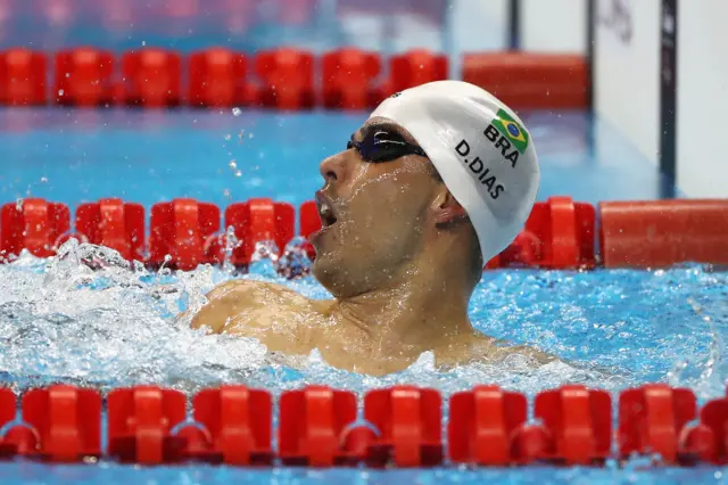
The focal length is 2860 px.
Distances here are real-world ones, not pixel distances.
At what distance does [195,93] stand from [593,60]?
185 centimetres

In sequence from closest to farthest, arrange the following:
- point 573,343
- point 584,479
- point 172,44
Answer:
point 584,479 → point 573,343 → point 172,44

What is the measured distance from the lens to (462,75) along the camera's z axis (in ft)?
42.7

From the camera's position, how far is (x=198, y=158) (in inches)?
447

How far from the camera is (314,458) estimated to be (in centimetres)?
557

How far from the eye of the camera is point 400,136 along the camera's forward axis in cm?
593

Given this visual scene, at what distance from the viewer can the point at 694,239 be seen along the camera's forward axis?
8.62 metres

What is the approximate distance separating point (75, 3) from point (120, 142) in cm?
845

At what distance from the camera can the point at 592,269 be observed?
8703 mm

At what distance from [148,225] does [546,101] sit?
4047 millimetres

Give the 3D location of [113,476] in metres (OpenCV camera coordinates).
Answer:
(-0.47, 0.44, 5.41)

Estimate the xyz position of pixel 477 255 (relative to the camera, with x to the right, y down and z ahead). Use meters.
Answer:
(0.24, 0.03, 5.96)

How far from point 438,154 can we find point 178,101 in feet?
24.3

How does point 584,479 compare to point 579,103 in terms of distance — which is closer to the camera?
point 584,479

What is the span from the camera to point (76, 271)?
7379mm

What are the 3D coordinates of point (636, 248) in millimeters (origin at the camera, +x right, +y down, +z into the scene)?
(827, 19, 8687)

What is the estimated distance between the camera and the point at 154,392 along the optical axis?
5.68 m

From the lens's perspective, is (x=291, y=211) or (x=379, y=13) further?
(x=379, y=13)

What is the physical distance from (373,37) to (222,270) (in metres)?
8.82

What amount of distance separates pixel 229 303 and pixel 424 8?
13313 millimetres

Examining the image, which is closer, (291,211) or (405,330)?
(405,330)

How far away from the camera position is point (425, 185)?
232 inches

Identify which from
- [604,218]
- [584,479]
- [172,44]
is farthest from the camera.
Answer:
[172,44]
